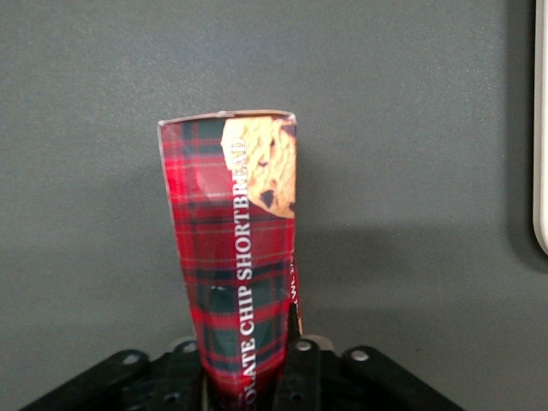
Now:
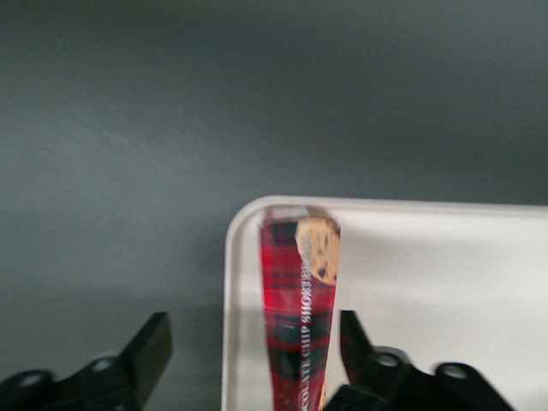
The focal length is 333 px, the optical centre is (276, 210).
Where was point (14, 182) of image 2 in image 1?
out of view
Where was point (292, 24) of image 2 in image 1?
out of view
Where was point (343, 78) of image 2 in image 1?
out of view
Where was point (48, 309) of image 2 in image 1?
out of view
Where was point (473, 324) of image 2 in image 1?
out of view
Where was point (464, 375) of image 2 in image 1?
on the gripper
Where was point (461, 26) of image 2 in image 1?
out of view
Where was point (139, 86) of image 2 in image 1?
out of view
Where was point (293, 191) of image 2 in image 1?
out of view
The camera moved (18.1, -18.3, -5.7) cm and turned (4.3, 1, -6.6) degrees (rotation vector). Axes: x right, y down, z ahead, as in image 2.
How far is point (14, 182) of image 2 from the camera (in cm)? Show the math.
Match in image 1: out of view, so can't triangulate
Depth ≈ 22.8 cm
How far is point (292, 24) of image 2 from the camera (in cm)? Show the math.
Match in image 1: out of view, so can't triangulate
Depth ≈ 23.7 cm
